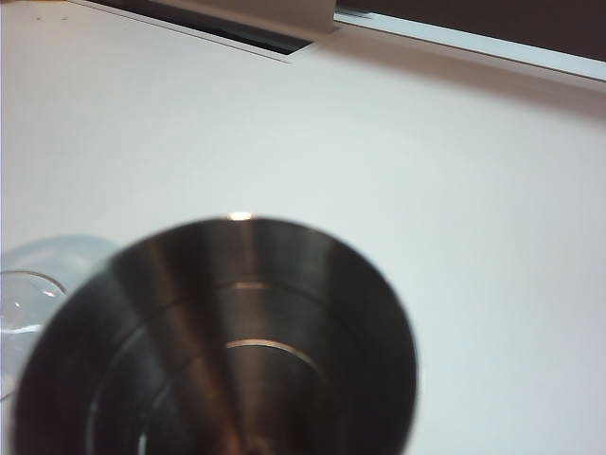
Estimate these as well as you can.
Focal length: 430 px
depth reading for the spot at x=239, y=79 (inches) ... 16.0
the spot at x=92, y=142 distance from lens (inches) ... 12.3
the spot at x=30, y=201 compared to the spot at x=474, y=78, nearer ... spot at x=30, y=201
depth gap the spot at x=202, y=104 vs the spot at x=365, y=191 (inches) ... 3.3
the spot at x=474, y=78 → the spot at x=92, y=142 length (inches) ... 13.9
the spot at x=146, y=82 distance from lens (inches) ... 15.4
